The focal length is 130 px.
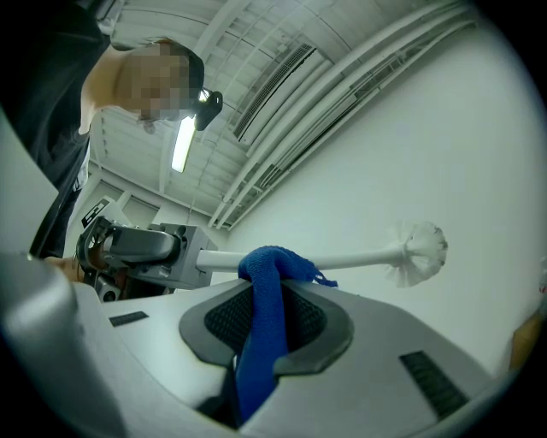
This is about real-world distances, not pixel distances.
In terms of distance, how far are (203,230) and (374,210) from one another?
2.787 m

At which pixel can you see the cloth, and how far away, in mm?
(267, 299), 79 mm

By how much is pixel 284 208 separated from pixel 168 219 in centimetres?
222.7

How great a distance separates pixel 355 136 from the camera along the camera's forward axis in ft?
3.097

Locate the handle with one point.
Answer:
(350, 257)

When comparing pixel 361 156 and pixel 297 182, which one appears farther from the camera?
pixel 297 182

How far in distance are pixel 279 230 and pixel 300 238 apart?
1.125 feet

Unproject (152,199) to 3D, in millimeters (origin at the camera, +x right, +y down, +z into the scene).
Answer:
(-2372, -308, 2037)

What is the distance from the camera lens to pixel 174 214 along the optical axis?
2.243 metres

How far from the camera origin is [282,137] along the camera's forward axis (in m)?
1.324

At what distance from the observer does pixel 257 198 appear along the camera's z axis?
204.3 cm

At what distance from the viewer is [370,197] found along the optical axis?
708 mm

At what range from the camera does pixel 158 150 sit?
1.557m

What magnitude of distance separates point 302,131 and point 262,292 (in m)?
1.552

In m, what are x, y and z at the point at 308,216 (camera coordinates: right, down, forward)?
(0.329, 0.014, 1.110)

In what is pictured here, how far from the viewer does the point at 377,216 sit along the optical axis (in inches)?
25.06

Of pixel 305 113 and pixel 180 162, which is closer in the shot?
pixel 305 113

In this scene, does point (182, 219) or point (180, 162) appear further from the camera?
point (182, 219)

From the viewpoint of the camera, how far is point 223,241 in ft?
8.705
